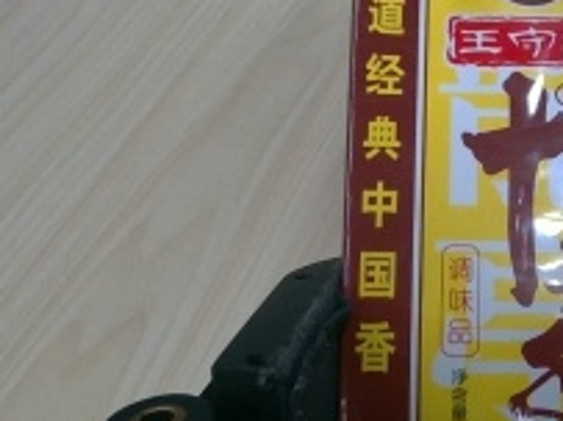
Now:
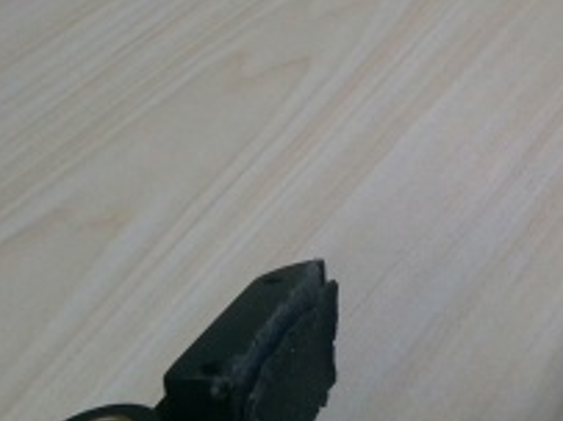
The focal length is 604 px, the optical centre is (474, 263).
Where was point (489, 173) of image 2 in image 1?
hidden
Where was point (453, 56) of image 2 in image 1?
hidden
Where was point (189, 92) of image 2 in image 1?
[30, 384]
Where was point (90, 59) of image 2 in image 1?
out of view
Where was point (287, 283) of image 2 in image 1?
on the gripper
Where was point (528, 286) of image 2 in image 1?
out of view
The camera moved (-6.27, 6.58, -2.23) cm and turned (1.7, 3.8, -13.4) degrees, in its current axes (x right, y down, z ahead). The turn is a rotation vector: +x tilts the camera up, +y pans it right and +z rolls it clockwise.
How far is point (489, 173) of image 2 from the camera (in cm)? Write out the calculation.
Same point in image 1: hidden, so can't triangulate
Depth by eye ≈ 18.6 cm
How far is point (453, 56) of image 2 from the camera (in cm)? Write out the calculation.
Same point in image 1: hidden, so can't triangulate
Depth by eye ≈ 21.2 cm
